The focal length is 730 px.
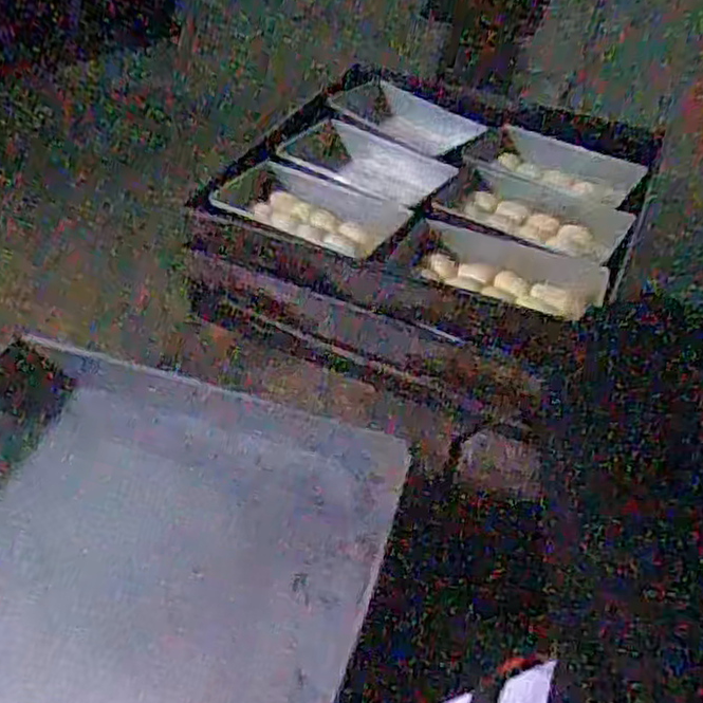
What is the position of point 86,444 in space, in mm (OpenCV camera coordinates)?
(-240, 84, 664)

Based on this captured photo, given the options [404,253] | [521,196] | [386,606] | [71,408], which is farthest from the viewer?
[521,196]

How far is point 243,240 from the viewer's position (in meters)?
0.760

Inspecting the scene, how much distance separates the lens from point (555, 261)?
0.765 metres

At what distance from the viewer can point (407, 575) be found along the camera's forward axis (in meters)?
0.592

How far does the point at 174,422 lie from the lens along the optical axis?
2.245ft

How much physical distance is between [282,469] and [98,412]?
0.580 ft

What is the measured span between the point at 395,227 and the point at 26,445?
1.428 ft

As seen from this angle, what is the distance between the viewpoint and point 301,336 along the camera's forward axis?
2.598 feet

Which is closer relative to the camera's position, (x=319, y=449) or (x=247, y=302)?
(x=319, y=449)

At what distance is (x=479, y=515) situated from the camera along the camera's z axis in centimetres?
59.3

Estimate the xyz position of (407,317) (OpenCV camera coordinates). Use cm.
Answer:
(5.7, -3.4, 74.7)

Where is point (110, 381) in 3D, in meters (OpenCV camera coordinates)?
(-0.224, 0.027, 0.680)

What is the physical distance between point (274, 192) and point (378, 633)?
0.497m

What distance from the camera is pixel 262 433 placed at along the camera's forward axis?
68.8 centimetres

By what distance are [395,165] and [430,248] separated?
0.577 ft

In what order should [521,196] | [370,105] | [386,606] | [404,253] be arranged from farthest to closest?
[370,105]
[521,196]
[404,253]
[386,606]

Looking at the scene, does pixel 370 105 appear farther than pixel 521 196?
Yes

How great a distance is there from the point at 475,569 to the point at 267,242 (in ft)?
1.253

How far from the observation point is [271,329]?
801 millimetres

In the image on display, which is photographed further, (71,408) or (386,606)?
(71,408)

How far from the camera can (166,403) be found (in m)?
0.686

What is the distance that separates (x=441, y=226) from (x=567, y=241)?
13.9cm
